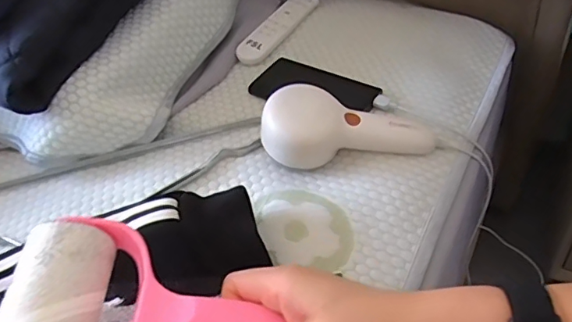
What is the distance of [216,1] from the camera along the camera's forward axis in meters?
0.626

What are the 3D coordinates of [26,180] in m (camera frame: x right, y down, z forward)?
(-0.274, 0.021, 0.562)

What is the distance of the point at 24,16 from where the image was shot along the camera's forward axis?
0.501 meters

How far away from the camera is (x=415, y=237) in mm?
437

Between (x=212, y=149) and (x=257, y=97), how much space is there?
0.091 m

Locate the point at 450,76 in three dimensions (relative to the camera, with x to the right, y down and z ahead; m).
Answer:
(0.193, -0.099, 0.580)

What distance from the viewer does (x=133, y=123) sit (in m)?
0.530

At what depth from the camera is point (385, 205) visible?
45.6 centimetres

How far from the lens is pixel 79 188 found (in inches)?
21.16

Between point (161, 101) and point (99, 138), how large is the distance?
0.274 ft

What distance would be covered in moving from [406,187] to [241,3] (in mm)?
348

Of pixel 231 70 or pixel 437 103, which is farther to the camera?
pixel 231 70

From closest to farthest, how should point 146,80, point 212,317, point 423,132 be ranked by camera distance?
point 212,317, point 423,132, point 146,80

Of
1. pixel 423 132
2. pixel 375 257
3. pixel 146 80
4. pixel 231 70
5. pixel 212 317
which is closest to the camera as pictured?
pixel 212 317

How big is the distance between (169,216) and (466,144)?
30.2 centimetres

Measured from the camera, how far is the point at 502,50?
2.019 feet

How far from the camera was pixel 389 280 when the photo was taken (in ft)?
1.355

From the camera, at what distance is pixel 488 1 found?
656mm

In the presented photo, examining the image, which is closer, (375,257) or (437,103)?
(375,257)

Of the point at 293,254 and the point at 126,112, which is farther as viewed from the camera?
the point at 126,112

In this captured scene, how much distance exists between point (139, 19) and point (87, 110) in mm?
126

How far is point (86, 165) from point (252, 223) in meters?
0.226

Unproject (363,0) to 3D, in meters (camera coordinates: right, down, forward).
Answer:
(0.112, -0.232, 0.728)
